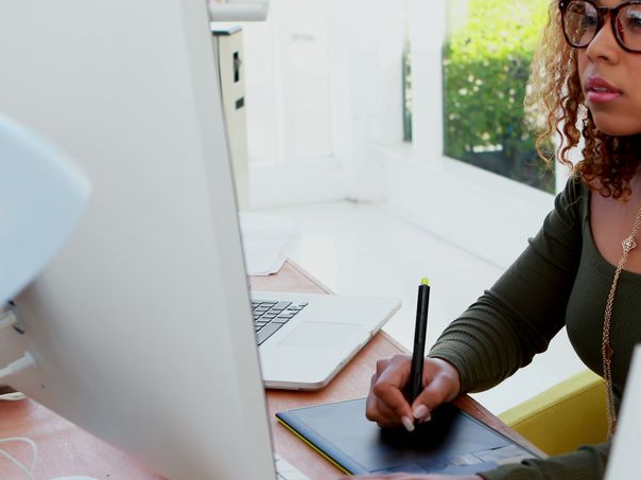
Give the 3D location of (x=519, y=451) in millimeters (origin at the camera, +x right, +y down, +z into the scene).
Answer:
(192, 205, 1112)

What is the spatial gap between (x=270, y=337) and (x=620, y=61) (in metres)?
0.53

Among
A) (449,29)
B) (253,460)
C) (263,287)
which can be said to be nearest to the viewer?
(253,460)

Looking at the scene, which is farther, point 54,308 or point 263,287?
point 263,287

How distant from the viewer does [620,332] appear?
134 centimetres

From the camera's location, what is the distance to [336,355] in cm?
137

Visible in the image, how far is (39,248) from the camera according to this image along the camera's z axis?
0.51 metres

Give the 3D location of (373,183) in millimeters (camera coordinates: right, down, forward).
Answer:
(233, -249, 5135)

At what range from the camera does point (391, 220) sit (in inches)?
191

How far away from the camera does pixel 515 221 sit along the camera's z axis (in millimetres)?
4038

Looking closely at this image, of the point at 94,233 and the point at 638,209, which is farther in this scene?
the point at 638,209

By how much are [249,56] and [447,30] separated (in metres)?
0.87

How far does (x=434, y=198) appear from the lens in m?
4.60

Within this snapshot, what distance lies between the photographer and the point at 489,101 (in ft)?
14.3

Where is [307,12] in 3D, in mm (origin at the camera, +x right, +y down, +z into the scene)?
(-55, -963, 4925)

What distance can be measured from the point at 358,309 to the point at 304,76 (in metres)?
3.61

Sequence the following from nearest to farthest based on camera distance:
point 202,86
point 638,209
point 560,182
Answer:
point 202,86, point 638,209, point 560,182

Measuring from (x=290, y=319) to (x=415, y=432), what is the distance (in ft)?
1.21

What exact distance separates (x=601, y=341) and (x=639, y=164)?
0.24 meters

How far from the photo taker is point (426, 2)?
15.0ft

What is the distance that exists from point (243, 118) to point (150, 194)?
1.54 metres

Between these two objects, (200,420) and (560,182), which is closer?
(200,420)

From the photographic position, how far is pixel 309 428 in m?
1.17
